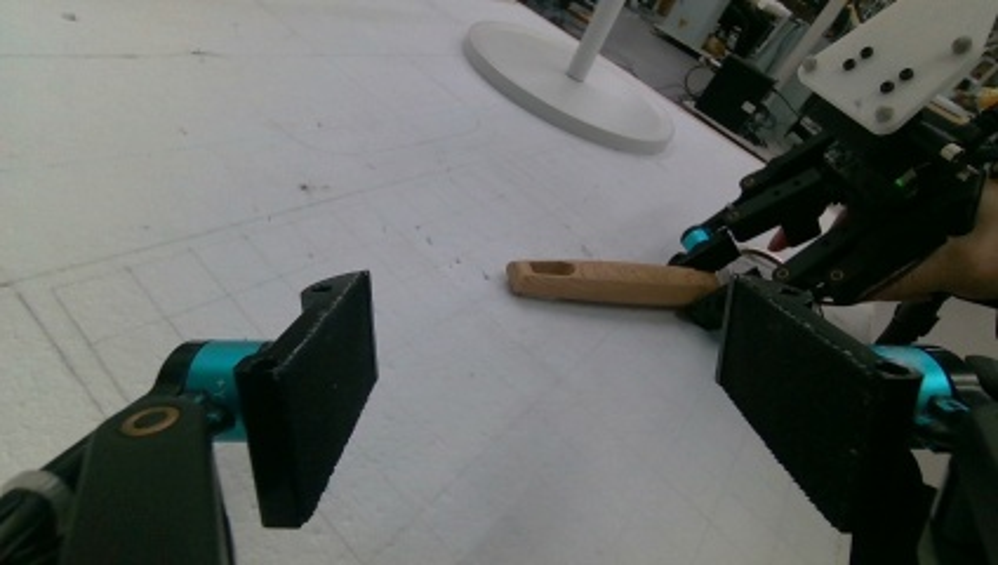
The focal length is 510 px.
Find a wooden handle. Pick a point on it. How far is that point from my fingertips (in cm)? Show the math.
Where the fingertips would meet: pixel (542, 316), depth: about 11.4 cm
Wooden handle: pixel (587, 281), depth: about 23.9 cm
Forward = object depth - fingertip depth = 23.9 - 11.4 = 12.5 cm
Right of the fingertips: about 3.1 cm
Down from the fingertips: about -0.8 cm
Distance = sqrt(forward^2 + right^2 + down^2) = sqrt(12.5^2 + 3.1^2 + (-0.8)^2) = 12.9 cm
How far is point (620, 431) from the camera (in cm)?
19.5
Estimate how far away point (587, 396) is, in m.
0.202
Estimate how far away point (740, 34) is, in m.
3.187
